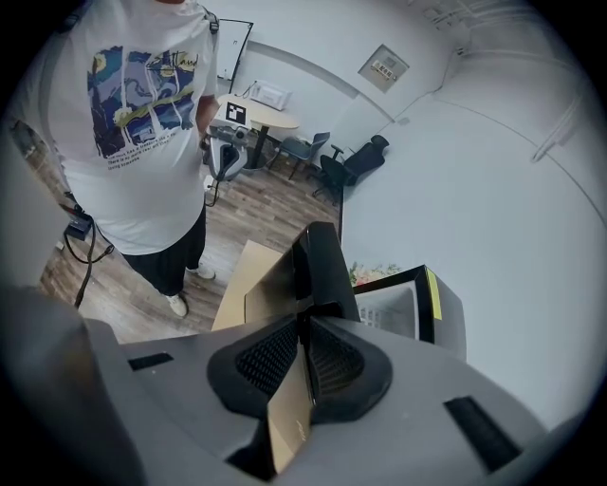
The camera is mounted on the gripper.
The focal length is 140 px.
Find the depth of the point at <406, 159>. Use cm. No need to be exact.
In camera coordinates, the point at <406, 159> has a depth of 125 centimeters.
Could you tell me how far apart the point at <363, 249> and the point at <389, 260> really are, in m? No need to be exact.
The direct distance between the point at <363, 249> and the point at <389, 260> works out to 0.36 meters.
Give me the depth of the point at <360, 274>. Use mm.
The point at <360, 274> appears at a camera distance of 442 millimeters.
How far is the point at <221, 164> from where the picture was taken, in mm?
Along the camera's viewing axis, the point at <221, 164> is 254 millimeters out.
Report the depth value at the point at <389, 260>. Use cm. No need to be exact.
Looking through the camera, the point at <389, 260> is about 110 centimeters away.
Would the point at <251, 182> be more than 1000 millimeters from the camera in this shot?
yes
